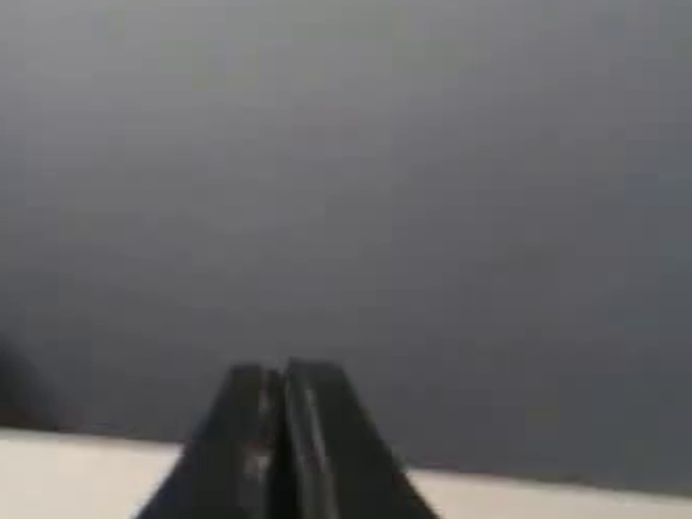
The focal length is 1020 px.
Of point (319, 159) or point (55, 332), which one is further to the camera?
point (55, 332)

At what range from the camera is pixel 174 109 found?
2.744 ft

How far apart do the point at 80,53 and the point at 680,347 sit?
0.54 meters

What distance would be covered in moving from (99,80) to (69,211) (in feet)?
0.48

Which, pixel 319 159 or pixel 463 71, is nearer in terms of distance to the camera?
pixel 463 71

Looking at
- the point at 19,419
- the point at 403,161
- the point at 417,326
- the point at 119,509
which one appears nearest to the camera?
the point at 119,509

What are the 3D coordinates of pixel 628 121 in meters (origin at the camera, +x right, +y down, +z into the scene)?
(0.203, -0.100, 0.750)

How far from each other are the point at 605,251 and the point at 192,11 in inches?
14.64

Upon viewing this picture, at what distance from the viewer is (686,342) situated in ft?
2.79

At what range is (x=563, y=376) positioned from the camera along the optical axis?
0.90m

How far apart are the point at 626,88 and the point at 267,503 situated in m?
0.69

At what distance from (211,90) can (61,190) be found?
19.5cm

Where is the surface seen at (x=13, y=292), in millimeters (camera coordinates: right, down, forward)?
(-328, 33, 1006)

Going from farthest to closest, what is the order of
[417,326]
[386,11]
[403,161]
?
[417,326] > [403,161] > [386,11]

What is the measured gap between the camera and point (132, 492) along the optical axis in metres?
0.64

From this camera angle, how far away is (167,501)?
87mm

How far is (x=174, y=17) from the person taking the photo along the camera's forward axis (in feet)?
2.58

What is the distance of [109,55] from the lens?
822 millimetres

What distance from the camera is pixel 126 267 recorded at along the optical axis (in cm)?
95.1

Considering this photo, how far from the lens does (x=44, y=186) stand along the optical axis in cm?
92.1

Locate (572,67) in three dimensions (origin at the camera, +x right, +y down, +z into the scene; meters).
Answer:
(0.161, -0.137, 0.735)

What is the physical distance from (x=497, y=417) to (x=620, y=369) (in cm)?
12.1

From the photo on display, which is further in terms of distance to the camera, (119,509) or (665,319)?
(665,319)
